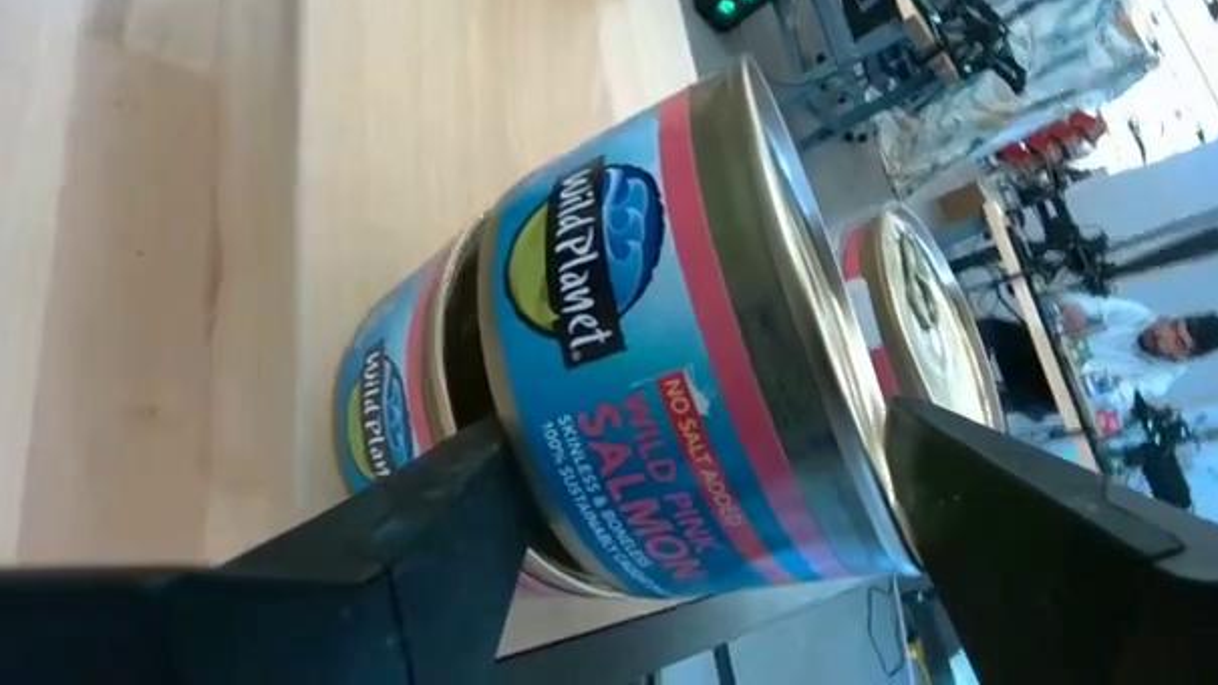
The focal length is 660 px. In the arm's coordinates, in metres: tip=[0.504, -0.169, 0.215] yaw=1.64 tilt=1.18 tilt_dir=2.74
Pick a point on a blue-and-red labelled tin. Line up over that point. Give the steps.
Blue-and-red labelled tin: at (633, 409)
Going straight down, the gripper lands at: (217, 609)
Error right in the picture ≈ -0.025 m (as if seen from straight overhead; perspective puts the point's pixel right of the landing spot)
Error up in the picture ≈ -0.007 m (as if seen from straight overhead; perspective puts the point's pixel above the landing spot)
Picture right, in the arm's axes = (cos(yaw), sin(yaw)) = (cos(1.64), sin(1.64)) = (-0.069, 0.998)
Picture up, in the arm's axes = (-sin(yaw), cos(yaw)) = (-0.998, -0.069)
Move = error right × picture right + error up × picture up = -0.025 × (-0.069, 0.998) + (-0.007) × (-0.998, -0.069) = (0.009, -0.024) m
New position = tip + move = (0.504, -0.169) + (0.009, -0.024) = (0.513, -0.193) m
Length of the move = √(0.009² + (-0.024)²) = 0.026 m
Lined up already (within 0.02 m)? 0.026 ≥ 0.02, so no
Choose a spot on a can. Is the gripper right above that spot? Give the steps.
Can: at (681, 379)
Going straight down, the gripper lands at: (217, 609)
Error right in the picture ≈ -0.024 m (as if seen from straight overhead; perspective puts the point's pixel right of the landing spot)
Error up in the picture ≈ -0.005 m (as if seen from straight overhead; perspective puts the point's pixel above the landing spot)
Picture right, in the arm's axes = (cos(yaw), sin(yaw)) = (cos(1.64), sin(1.64)) = (-0.069, 0.998)
Picture up, in the arm's axes = (-sin(yaw), cos(yaw)) = (-0.998, -0.069)
Move = error right × picture right + error up × picture up = -0.024 × (-0.069, 0.998) + (-0.005) × (-0.998, -0.069) = (0.007, -0.024) m
New position = tip + move = (0.504, -0.169) + (0.007, -0.024) = (0.511, -0.193) m
Length of the move = √(0.007² + (-0.024)²) = 0.025 m
Lined up (within 0.02 m)? 0.025 ≥ 0.02, so no
